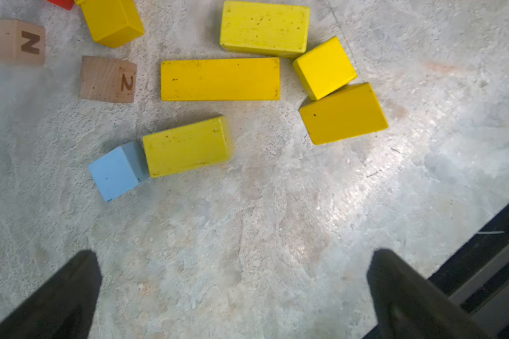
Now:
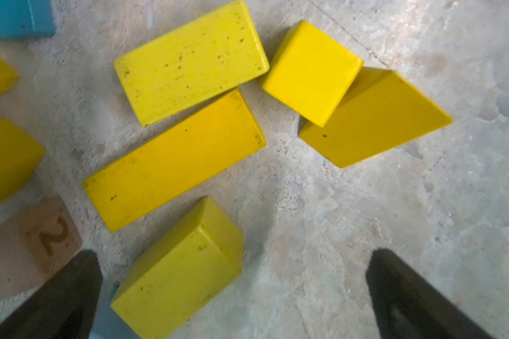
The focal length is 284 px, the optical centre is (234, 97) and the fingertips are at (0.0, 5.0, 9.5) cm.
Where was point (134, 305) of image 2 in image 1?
[157, 144]
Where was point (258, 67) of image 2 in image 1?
[299, 47]
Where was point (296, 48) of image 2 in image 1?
[324, 48]
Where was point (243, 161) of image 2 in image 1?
[258, 105]
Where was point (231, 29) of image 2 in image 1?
[296, 19]
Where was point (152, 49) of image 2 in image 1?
[248, 6]
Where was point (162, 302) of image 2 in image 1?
[174, 151]
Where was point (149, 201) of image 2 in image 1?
[194, 93]
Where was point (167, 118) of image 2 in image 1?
[234, 49]
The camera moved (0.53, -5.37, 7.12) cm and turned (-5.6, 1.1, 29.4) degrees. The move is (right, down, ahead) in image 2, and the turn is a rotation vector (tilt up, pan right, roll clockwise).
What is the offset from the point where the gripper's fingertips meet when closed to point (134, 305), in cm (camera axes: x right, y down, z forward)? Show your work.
Same point in image 1: (157, 144)
Lens distortion: small
Without the rotation = (157, 144) rotated by (5.6, -1.1, -29.4) degrees = (178, 150)
Shift in y = 150 − 305 = -155 px
Pixels from centre = 150 − 97 = 53 px
Depth = (focal length × move down − pixels from centre × move ahead) ÷ shift = (284 × (-5.37) − 53 × 7.12) ÷ (-155) = (-1525.08 − 377.36) ÷ (-155) = -1902.44 ÷ (-155) = 12.3 cm
Right of the camera ≈ -4.3 cm
Down from the camera ≈ 8.5 cm
From the fingertips = (right, down, depth) − fingertips = (-4.3, 8.5, 12.3) − (0.0, 5.0, 9.5) = (-4.3, 3.5, 2.8) cm
Would the fingertips close on that exact spot? no
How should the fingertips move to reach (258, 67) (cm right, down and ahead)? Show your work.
Same point in image 1: (299, 47)
Lens distortion: small
Without the rotation = (299, 47) rotated by (5.6, -1.1, -29.4) degrees = (254, -6)
Shift in y = -6 − 67 = -73 px
Pixels from centre = -6 − 97 = -103 px
Depth = (focal length × move down − pixels from centre × move ahead) ÷ shift = (284 × (-5.37) − (-103) × 7.12) ÷ (-73) = (-1525.08 − (-733.36)) ÷ (-73) = -791.72 ÷ (-73) = 10.8 cm
Right of the camera = (x − centre x) × depth ÷ focal length = (258 − 234) × 10.8 ÷ 284 = 0.9 cm
Down from the camera = (y − centre y) × depth ÷ focal length = (67 − 97) × 10.8 ÷ 284 = -1.1 cm
From the fingertips = (right, down, depth) − fingertips = (0.9, -1.1, 10.8) − (0.0, 5.0, 9.5) = (0.9, -6.1, 1.3) cm
Would the fingertips close on that exact spot? no
